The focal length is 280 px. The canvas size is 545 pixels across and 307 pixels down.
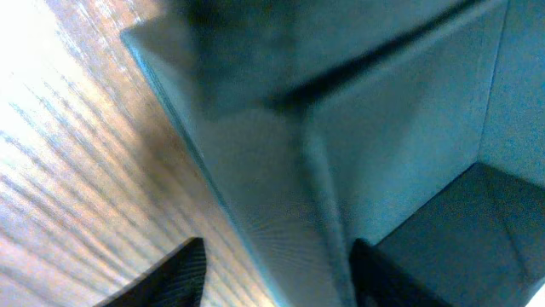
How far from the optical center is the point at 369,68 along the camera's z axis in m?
0.126

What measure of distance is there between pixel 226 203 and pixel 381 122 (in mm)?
90

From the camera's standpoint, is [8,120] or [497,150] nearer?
[8,120]

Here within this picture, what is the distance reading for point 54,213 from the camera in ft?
0.278

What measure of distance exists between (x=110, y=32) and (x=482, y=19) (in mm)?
182

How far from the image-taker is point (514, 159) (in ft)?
0.657

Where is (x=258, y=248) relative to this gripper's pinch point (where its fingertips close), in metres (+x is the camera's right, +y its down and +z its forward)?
(-0.007, 0.013, 0.041)

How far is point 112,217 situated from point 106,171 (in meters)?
0.018

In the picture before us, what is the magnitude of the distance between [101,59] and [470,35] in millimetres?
179

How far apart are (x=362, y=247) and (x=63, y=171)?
0.092 metres

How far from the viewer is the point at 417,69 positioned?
14.2 centimetres

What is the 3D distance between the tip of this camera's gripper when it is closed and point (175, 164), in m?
0.046

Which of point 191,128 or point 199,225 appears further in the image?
point 199,225

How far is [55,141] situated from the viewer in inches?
3.05

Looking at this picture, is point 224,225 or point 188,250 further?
point 224,225

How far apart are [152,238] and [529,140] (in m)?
0.240

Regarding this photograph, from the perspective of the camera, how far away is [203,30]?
0.276ft

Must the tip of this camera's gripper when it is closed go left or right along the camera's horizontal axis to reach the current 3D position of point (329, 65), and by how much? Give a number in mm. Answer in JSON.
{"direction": "right", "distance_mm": 23}

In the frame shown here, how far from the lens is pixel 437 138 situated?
18.0cm

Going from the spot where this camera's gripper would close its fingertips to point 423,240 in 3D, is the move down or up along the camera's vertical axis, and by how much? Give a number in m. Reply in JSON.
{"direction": "down", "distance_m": 0.026}

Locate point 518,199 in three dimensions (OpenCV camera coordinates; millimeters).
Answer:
(173, 32, 194)

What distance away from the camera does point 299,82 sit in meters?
0.110

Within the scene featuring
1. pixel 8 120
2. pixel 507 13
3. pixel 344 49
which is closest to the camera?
pixel 8 120

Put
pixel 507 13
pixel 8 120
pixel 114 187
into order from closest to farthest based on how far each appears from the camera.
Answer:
pixel 8 120 < pixel 114 187 < pixel 507 13

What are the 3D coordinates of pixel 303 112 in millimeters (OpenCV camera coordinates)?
(12, -18, 118)

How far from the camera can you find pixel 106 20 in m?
0.072

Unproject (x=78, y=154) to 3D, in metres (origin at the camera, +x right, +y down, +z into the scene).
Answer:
(-0.058, 0.000, 0.082)
